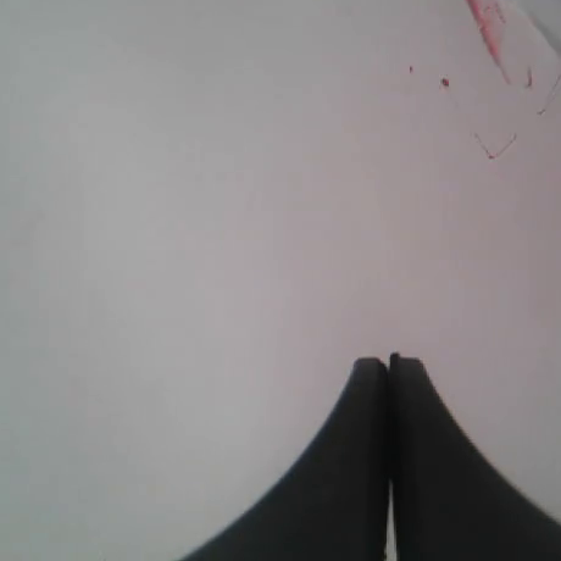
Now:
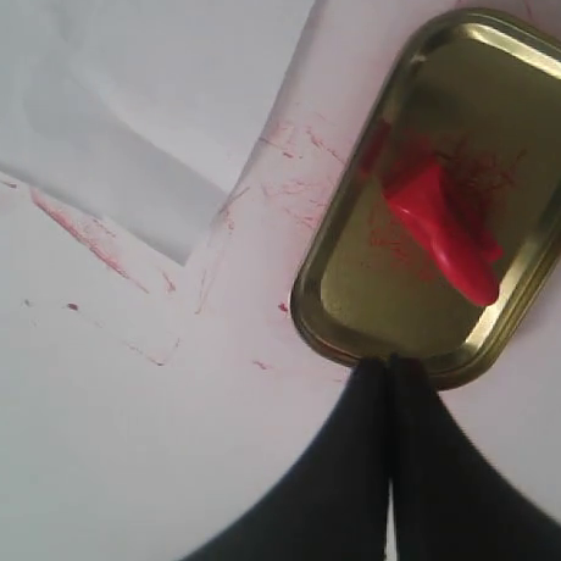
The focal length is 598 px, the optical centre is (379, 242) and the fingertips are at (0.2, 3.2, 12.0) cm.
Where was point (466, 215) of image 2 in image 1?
out of view
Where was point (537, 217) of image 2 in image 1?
out of view
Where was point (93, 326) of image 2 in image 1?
[452, 106]
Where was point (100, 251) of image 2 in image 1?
[488, 34]
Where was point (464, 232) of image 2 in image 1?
out of view
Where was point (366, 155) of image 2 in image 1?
out of view
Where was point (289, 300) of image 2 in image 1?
out of view
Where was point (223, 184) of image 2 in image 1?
out of view
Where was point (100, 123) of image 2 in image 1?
out of view
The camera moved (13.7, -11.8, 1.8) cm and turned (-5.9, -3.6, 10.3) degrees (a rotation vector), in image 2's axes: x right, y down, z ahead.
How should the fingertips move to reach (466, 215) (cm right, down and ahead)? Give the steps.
Same point in image 1: out of view, so can't triangulate
Estimated depth ≈ 21.1 cm
Right of the camera = (x − centre x) × depth ÷ focal length = (466 − 379) × 21.1 ÷ 598 = 3.1 cm
Down from the camera = (y − centre y) × depth ÷ focal length = (215 − 242) × 21.1 ÷ 598 = -1.0 cm
Offset = (right, down, depth) − fingertips = (3.1, -1.0, 21.1) − (0.2, 3.2, 12.0) = (2.9, -4.2, 9.1) cm
Would closing now pinch that exact spot? no
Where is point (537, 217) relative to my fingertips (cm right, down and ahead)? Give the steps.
Same point in image 1: out of view, so can't triangulate
Estimated depth ≈ 22.2 cm
Right of the camera = (x − centre x) × depth ÷ focal length = (537 − 379) × 22.2 ÷ 598 = 5.9 cm
Down from the camera = (y − centre y) × depth ÷ focal length = (217 − 242) × 22.2 ÷ 598 = -0.9 cm
Offset = (right, down, depth) − fingertips = (5.9, -0.9, 22.2) − (0.2, 3.2, 12.0) = (5.7, -4.1, 10.2) cm
Would closing now pinch that exact spot? no
